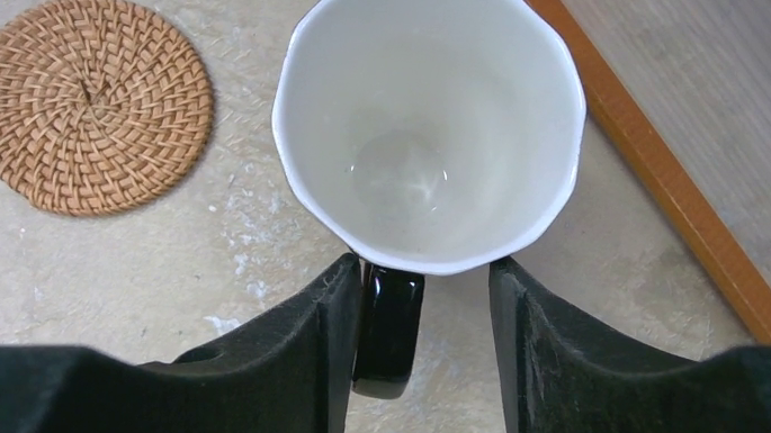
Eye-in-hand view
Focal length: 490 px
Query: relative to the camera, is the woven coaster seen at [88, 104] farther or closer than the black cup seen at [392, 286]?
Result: Farther
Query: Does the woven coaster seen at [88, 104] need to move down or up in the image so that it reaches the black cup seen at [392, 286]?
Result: Down
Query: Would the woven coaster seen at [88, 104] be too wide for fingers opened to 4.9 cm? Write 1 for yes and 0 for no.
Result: 1
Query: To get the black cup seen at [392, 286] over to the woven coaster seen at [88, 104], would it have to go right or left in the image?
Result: Left
